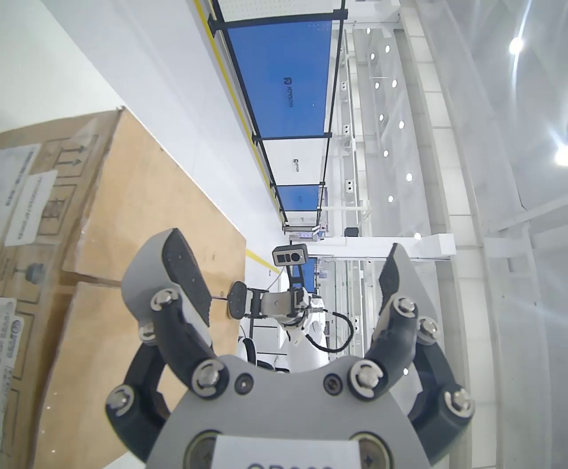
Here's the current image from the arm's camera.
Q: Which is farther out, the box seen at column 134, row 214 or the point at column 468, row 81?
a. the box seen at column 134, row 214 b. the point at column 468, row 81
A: b
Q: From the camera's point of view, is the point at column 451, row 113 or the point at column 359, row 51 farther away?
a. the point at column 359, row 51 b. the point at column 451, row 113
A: a
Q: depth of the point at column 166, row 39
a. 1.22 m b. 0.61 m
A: a
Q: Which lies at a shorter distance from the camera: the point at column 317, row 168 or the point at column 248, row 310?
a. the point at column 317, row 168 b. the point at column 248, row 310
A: b
